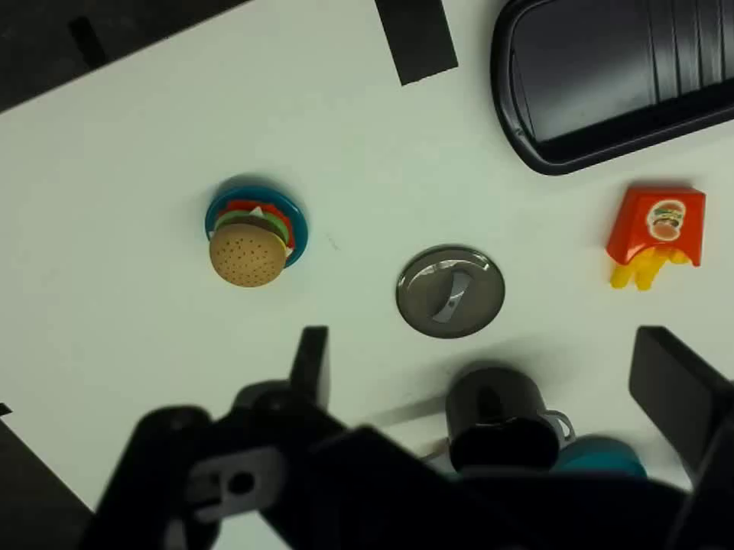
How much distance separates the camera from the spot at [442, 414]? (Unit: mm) 684 mm
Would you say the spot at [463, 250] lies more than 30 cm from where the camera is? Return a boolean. true
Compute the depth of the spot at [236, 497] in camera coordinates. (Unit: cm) 11.5 cm
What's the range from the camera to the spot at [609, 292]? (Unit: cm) 58.5 cm
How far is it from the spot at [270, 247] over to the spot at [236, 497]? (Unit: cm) 39.2 cm
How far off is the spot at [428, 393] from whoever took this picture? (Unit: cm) 66.6 cm
